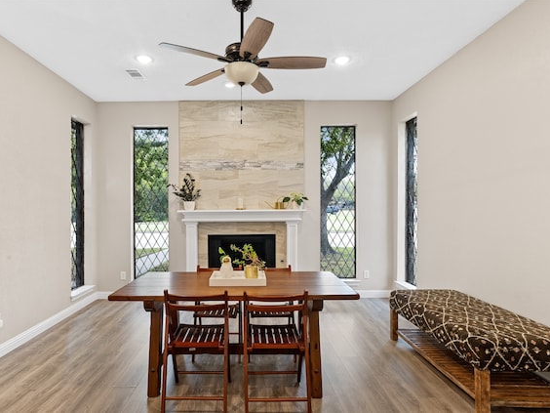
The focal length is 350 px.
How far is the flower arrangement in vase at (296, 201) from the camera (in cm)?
484.8
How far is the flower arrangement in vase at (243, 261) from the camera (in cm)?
280.0
